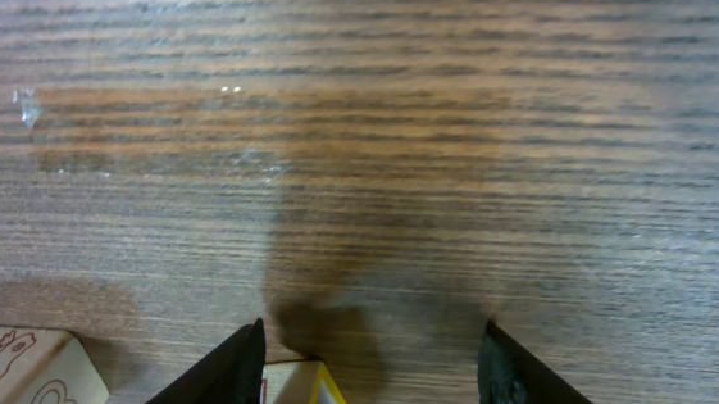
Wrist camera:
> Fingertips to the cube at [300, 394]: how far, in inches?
0.8 in.
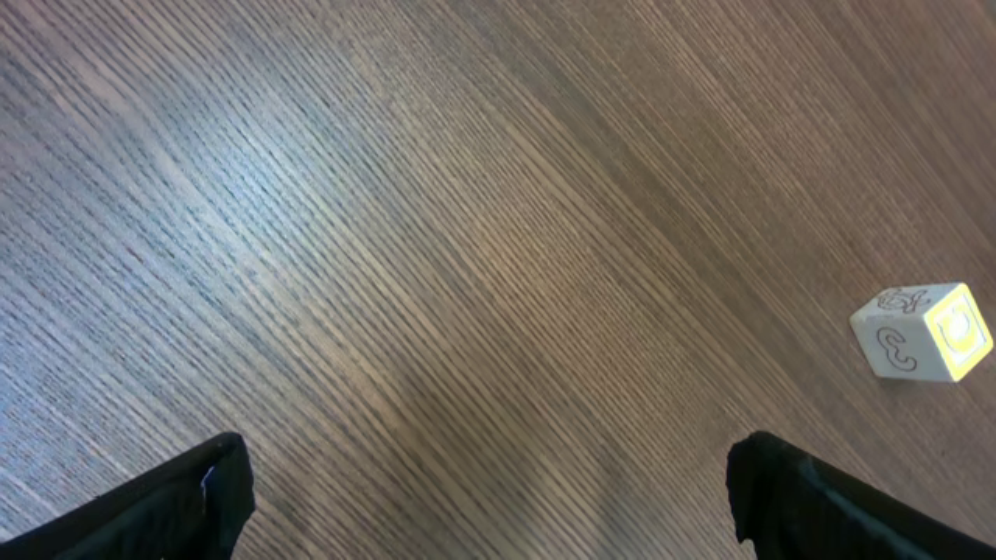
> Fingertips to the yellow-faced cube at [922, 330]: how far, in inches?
7.6 in.
